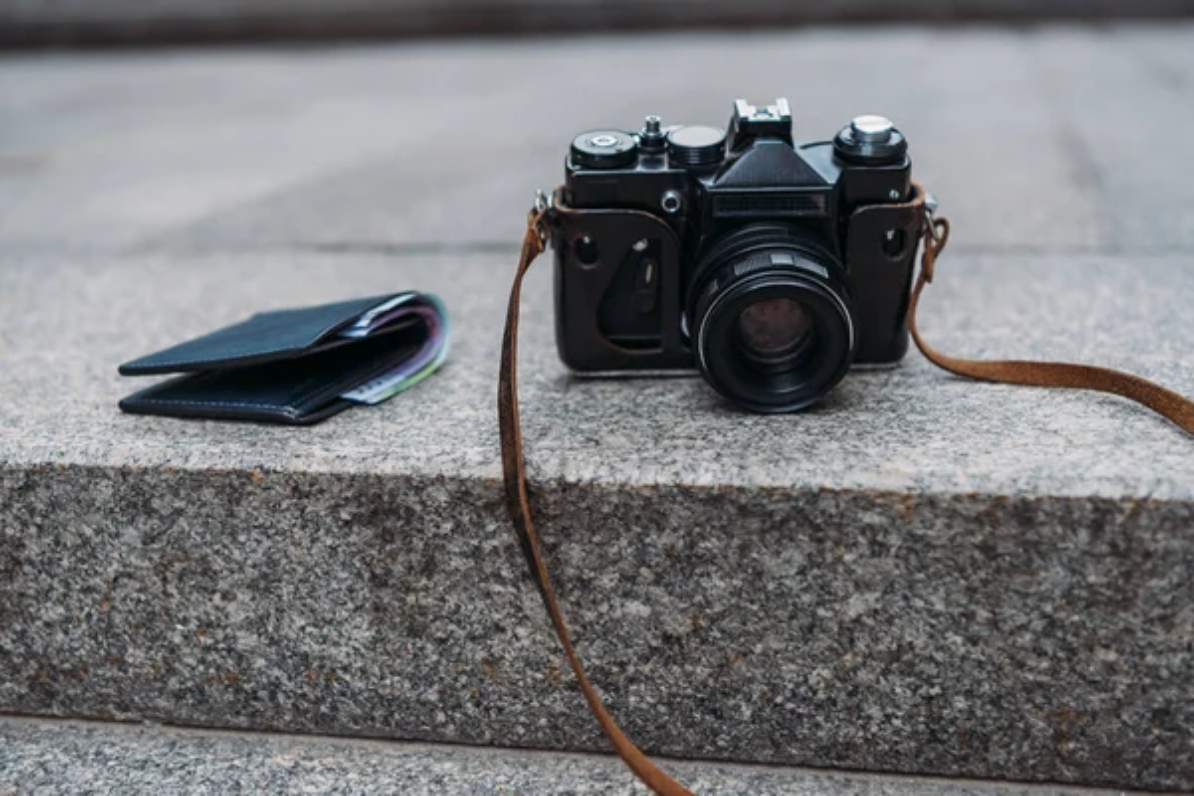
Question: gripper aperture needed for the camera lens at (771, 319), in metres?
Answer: 0.060

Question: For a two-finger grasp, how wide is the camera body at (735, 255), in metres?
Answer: 0.134

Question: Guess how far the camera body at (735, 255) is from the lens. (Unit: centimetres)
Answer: 68.3

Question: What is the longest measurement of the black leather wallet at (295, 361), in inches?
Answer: 5.1

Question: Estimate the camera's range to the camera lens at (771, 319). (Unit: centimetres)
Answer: 69.0

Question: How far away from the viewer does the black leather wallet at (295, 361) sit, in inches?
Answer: 29.2

